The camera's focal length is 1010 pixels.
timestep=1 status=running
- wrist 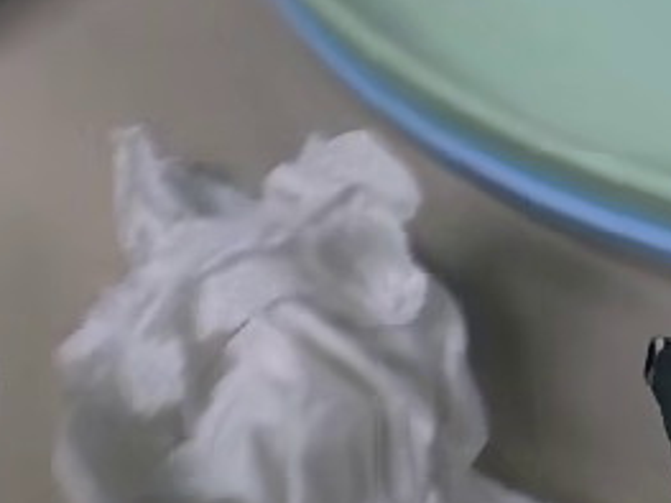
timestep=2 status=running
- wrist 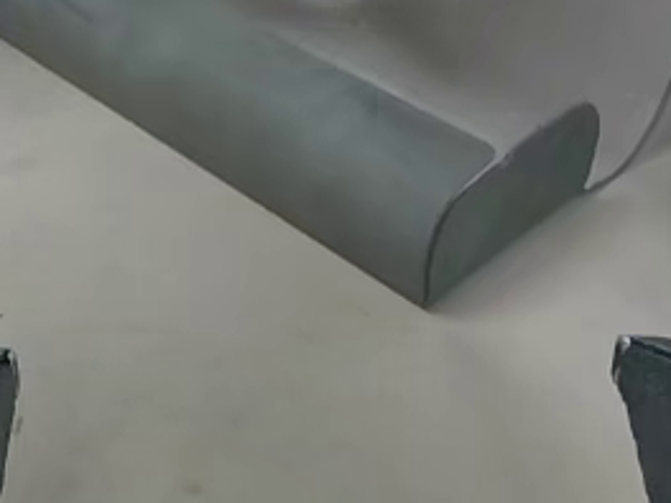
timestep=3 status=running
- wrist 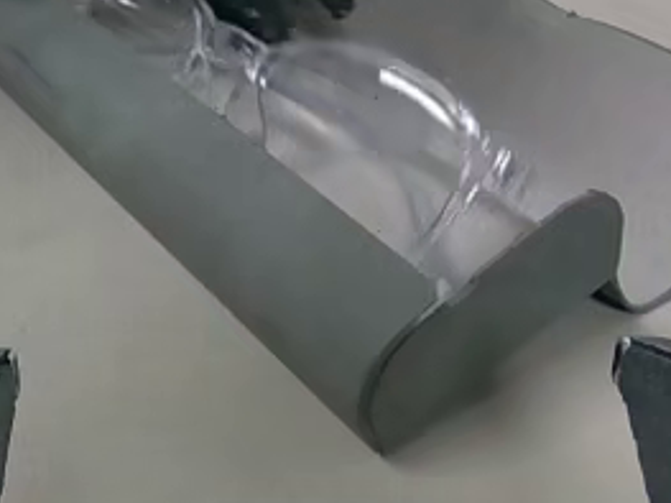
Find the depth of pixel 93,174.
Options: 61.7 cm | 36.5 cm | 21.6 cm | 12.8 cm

21.6 cm

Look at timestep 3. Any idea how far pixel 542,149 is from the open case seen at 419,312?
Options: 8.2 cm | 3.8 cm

8.2 cm

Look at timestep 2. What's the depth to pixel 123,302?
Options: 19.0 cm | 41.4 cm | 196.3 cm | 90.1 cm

19.0 cm

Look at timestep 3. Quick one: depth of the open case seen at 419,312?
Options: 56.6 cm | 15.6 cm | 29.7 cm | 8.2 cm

15.6 cm

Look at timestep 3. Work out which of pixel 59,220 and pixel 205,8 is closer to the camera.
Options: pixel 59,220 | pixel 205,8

pixel 59,220

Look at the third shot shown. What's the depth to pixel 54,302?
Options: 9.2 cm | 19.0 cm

19.0 cm

